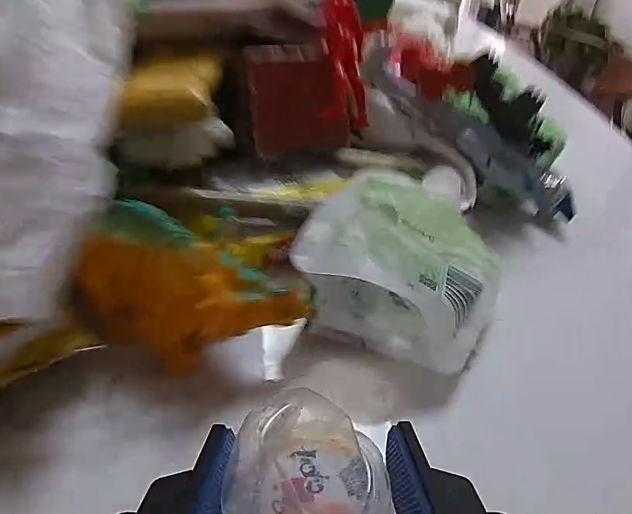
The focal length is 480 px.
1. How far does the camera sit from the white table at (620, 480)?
About 144 millimeters.
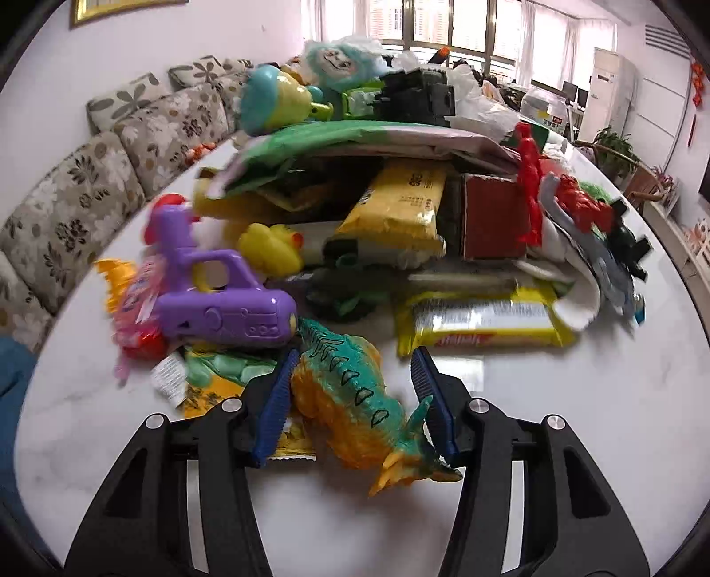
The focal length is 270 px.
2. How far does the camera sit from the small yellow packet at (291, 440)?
About 101 millimeters.
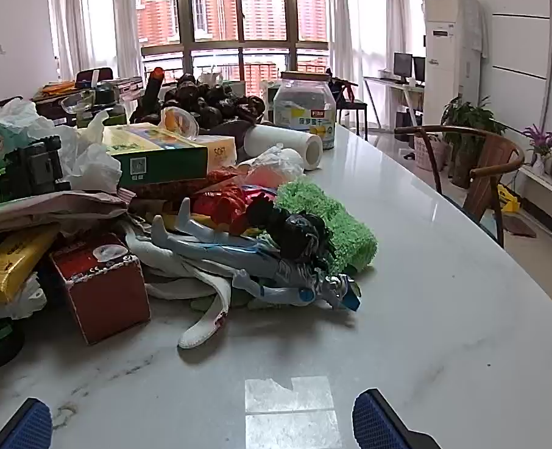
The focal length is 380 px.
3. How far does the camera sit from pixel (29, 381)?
About 174 millimeters.
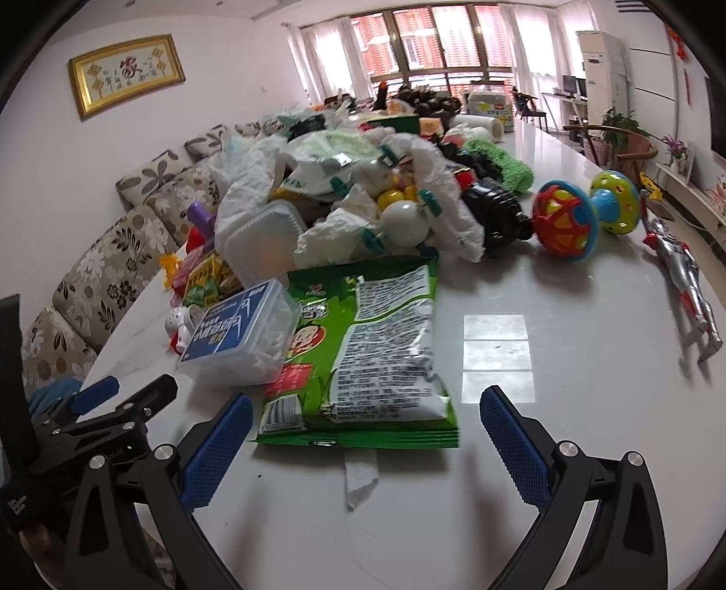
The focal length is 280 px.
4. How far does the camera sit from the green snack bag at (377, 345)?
About 145 millimeters.
